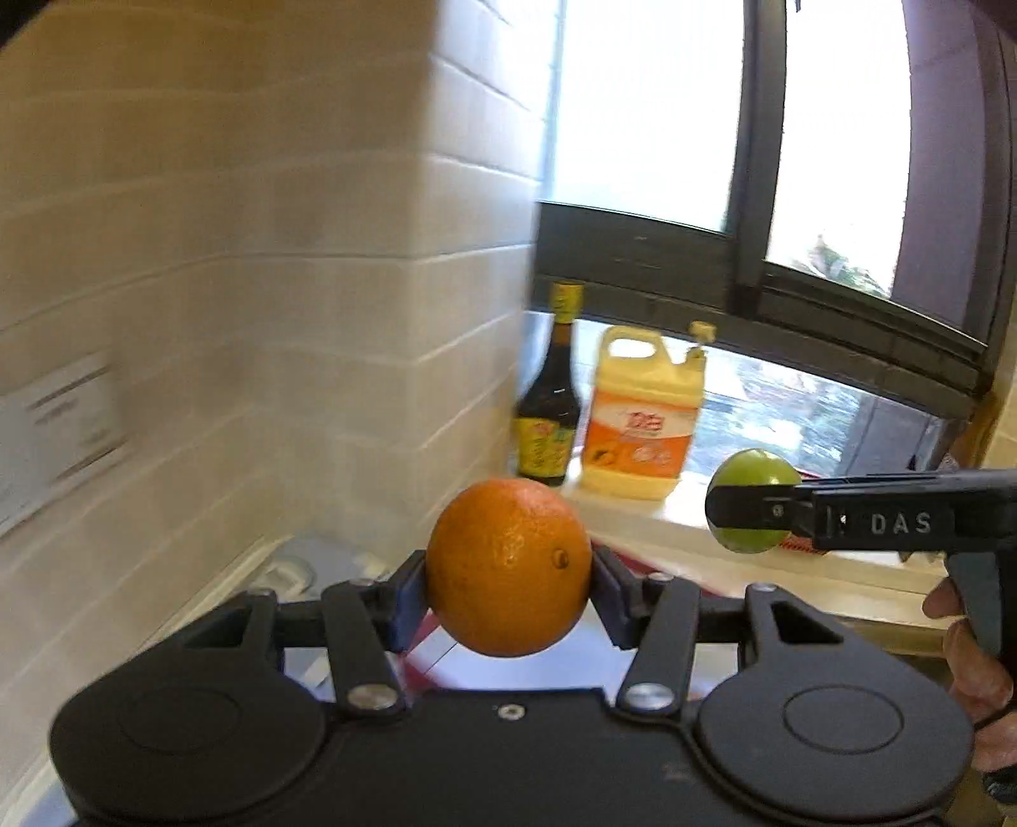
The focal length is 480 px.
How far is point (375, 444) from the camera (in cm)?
39.4
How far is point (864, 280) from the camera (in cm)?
47.3
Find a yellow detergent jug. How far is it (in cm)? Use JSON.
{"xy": [645, 414], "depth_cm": 57.6}
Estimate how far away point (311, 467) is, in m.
0.433
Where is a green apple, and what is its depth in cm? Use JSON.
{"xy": [756, 471], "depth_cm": 19.2}
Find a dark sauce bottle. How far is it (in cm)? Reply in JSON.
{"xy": [550, 401], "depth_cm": 60.6}
